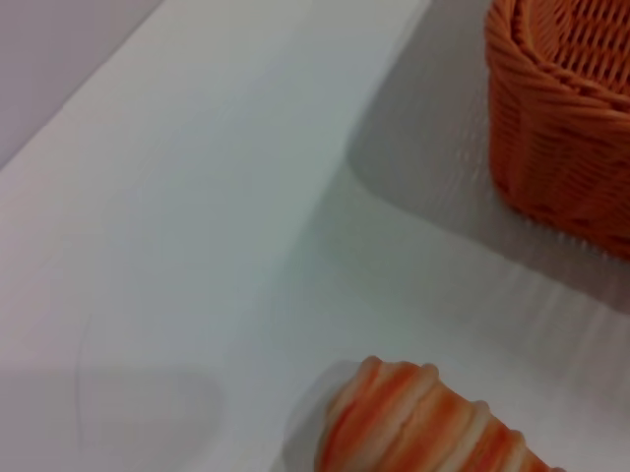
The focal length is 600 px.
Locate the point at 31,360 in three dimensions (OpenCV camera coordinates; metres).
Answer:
(-0.107, 0.047, 0.233)

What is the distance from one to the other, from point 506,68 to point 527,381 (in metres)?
0.125

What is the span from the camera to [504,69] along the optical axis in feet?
0.635

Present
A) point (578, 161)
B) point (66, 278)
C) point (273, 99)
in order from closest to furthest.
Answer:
point (578, 161) → point (66, 278) → point (273, 99)

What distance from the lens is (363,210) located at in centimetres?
27.5

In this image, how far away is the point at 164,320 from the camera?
0.801 ft

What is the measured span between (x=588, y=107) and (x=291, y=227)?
0.131 meters

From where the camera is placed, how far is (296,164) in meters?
0.285

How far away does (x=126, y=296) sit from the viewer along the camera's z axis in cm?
24.8

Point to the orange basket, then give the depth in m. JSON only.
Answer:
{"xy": [562, 117], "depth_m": 0.188}

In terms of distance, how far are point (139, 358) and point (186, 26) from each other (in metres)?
0.181

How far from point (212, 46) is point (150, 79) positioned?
38 mm

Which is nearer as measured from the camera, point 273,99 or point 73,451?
point 73,451

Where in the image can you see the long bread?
(422, 427)

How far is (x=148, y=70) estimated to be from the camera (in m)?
0.304

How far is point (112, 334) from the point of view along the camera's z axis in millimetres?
240

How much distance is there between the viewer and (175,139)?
0.286 metres

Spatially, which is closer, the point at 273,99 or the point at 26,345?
the point at 26,345

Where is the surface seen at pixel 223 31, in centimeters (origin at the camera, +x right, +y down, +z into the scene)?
(-4.5, -11.0, 32.1)
